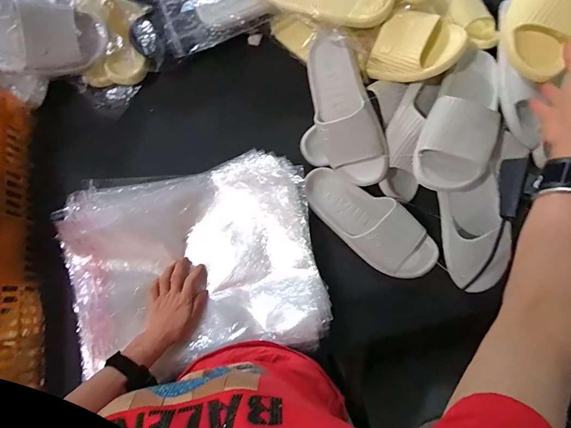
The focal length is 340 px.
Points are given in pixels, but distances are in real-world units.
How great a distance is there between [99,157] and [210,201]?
0.288 m

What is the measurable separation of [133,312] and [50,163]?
0.367 metres

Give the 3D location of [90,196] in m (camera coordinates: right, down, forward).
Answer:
(-0.338, -0.030, 0.586)

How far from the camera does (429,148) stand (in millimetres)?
512

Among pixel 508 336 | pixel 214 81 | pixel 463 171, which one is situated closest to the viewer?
pixel 508 336

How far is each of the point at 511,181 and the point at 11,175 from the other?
0.812 meters

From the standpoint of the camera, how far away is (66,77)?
2.205 feet

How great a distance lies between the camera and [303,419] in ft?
0.798

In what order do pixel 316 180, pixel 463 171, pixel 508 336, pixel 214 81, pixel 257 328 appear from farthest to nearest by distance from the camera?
pixel 214 81
pixel 316 180
pixel 257 328
pixel 463 171
pixel 508 336

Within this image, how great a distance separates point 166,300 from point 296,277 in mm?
225

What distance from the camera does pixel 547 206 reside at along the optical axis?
332 mm

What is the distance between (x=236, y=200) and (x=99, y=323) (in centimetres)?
30.7

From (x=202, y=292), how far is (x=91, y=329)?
187mm

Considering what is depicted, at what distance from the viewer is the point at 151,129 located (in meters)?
0.715

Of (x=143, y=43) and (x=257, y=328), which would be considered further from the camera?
(x=143, y=43)

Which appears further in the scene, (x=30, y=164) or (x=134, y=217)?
(x=30, y=164)

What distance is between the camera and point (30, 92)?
65.9 centimetres

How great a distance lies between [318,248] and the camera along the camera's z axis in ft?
2.195

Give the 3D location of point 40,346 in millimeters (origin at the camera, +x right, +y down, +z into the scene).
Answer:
(-485, 261, 669)

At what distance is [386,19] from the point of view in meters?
0.545

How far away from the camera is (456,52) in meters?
0.529

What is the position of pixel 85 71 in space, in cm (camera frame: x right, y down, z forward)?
(-39.7, -28.4, 67.4)
